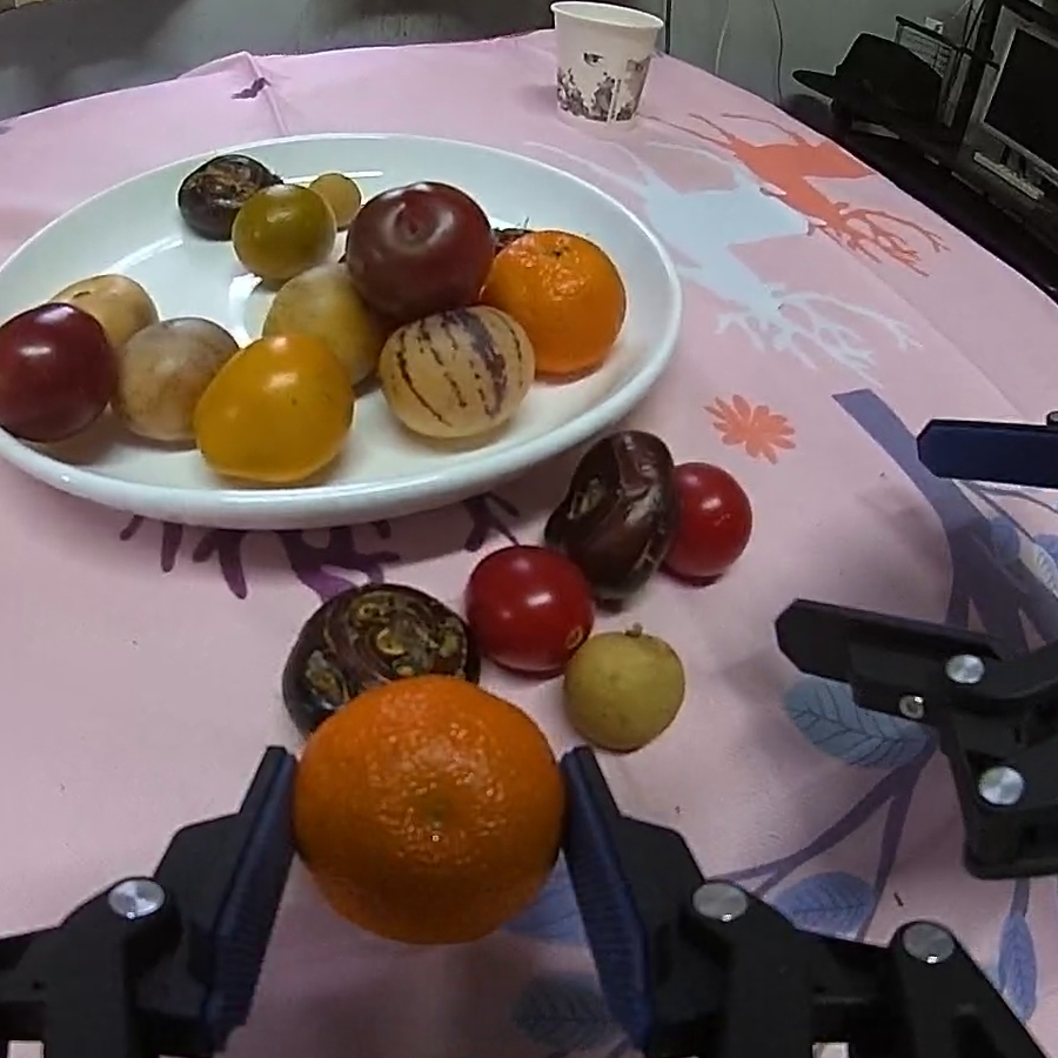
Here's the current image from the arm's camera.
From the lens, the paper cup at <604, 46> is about 34.7 cm away.
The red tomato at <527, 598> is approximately 2.9 cm in width.
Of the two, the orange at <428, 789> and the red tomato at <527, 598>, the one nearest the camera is the orange.
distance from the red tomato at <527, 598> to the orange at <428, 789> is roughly 6.7 cm
